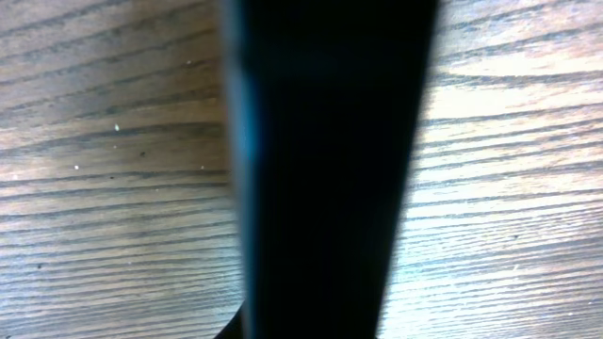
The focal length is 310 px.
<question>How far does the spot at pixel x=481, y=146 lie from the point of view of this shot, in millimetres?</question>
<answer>96 mm</answer>
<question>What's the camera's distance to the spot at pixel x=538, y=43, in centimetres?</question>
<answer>8.3 cm</answer>
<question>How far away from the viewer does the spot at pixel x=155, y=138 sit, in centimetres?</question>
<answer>9.0 cm</answer>
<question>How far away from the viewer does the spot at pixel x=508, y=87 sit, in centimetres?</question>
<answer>8.8 cm</answer>
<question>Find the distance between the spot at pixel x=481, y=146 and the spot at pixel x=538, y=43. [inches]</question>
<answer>1.2 in</answer>
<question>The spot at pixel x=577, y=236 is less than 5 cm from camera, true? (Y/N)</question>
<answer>N</answer>
